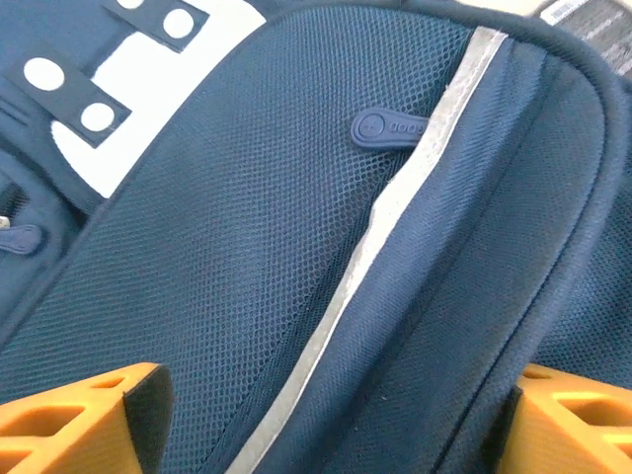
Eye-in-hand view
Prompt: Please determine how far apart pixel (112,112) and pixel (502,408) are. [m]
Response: 0.190 m

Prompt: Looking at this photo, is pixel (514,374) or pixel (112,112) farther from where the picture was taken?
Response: pixel (112,112)

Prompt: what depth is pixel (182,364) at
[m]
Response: 0.119 m

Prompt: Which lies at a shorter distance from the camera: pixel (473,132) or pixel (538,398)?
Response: pixel (538,398)

